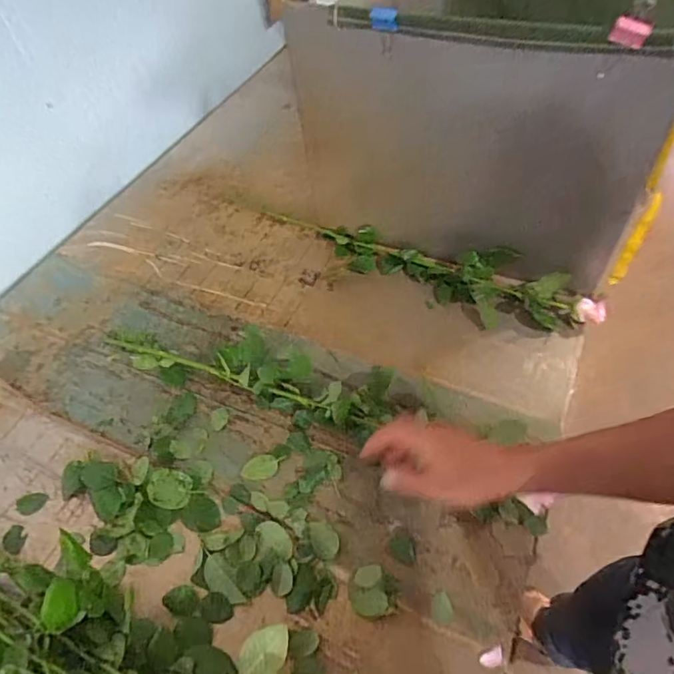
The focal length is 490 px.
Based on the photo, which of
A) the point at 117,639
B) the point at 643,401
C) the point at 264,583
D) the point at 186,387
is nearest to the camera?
the point at 117,639

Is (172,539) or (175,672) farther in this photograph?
(172,539)

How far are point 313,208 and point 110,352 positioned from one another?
44.5 cm

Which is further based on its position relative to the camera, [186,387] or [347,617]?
[186,387]

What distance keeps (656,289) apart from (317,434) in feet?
4.81

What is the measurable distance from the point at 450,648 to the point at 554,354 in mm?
428

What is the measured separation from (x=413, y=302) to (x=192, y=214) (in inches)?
19.56

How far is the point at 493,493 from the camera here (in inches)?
18.07

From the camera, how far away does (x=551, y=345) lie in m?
0.76

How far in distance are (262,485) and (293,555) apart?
0.332ft

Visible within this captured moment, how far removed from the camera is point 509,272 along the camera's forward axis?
2.688ft

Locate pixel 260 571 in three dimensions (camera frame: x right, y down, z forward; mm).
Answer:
(-92, 281, 592)

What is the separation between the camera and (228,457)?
687 mm

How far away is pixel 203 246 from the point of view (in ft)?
3.15

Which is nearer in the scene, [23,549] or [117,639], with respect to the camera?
[117,639]

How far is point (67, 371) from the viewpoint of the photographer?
0.80m

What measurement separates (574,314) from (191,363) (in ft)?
1.97

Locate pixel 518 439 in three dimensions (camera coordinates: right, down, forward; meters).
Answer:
(0.241, 0.137, 0.654)

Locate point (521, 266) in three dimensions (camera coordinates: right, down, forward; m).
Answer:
(0.307, -0.117, 0.817)

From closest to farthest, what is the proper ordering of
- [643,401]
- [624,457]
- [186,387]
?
[624,457] → [186,387] → [643,401]

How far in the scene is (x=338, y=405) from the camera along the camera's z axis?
68.1 centimetres

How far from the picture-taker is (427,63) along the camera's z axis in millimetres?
637

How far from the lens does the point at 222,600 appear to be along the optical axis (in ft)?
1.89
